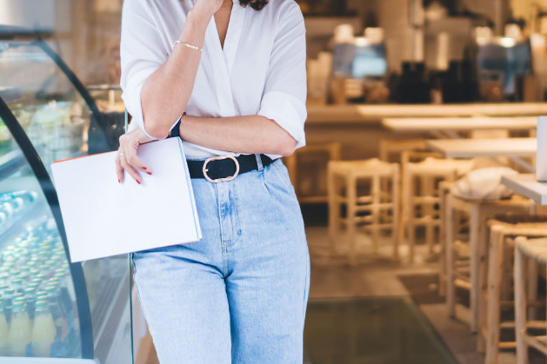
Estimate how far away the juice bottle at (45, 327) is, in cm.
206.8
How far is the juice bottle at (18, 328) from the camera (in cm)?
203.9
